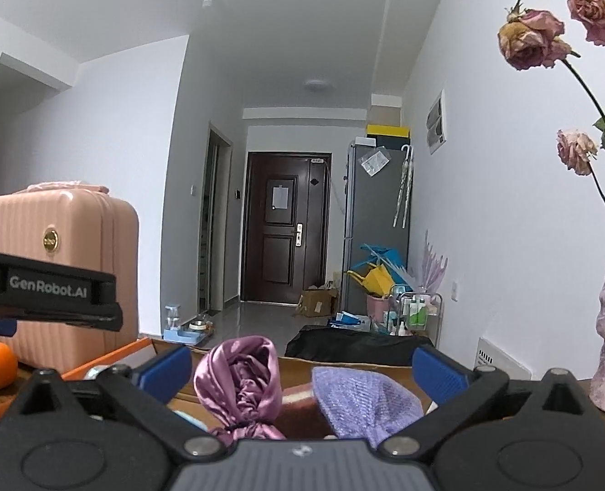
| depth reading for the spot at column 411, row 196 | 9.1 feet |
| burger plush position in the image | Not found |
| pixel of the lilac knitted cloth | column 364, row 400 |
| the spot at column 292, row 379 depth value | 1.1 feet |
